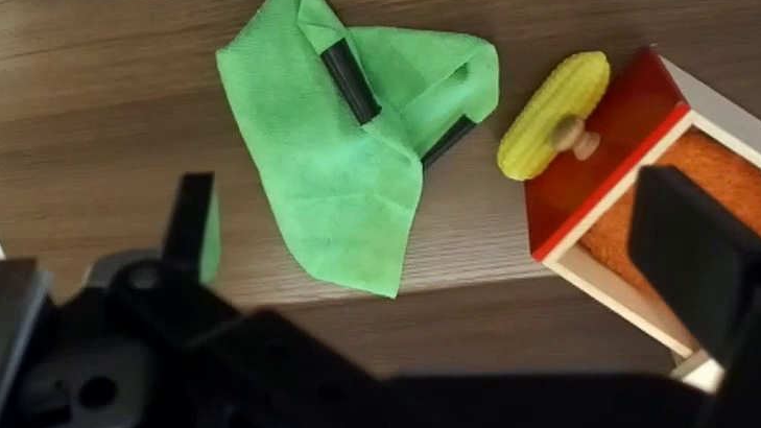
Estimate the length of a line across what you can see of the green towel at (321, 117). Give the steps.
Actual span ≈ 14.3 cm
Edges: (216, 62), (424, 172)
Span in pixels = √((424 - 216)² + (172 - 62)²) = 235 px
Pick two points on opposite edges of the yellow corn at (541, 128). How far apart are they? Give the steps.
Actual span ≈ 9.1 cm
Edges: (504, 175), (603, 52)
Span in pixels = √((603 - 504)² + (175 - 52)²) = 158 px
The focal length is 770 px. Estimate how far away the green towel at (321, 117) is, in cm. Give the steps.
Distance = focal length × actual span / span in pixels = 770 × 14.3 / 235 = 46.9 cm
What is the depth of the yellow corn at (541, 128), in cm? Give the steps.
Distance = focal length × actual span / span in pixels = 770 × 9.1 / 158 = 44.3 cm
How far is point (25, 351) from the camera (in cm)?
9.8
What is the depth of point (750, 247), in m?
0.126
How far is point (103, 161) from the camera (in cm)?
54.7
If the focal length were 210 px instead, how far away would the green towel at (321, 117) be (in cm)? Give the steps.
Distance = focal length × actual span / span in pixels = 210 × 14.3 / 235 = 12.8 cm
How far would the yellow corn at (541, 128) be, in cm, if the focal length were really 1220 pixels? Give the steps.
Distance = focal length × actual span / span in pixels = 1220 × 9.1 / 158 = 70.3 cm
